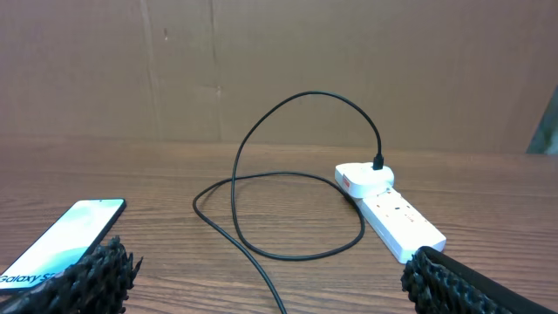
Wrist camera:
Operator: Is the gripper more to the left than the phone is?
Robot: Nope
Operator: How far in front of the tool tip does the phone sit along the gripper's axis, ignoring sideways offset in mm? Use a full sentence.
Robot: Along the tool axis, the phone sits beyond the tool tip by 200 mm.
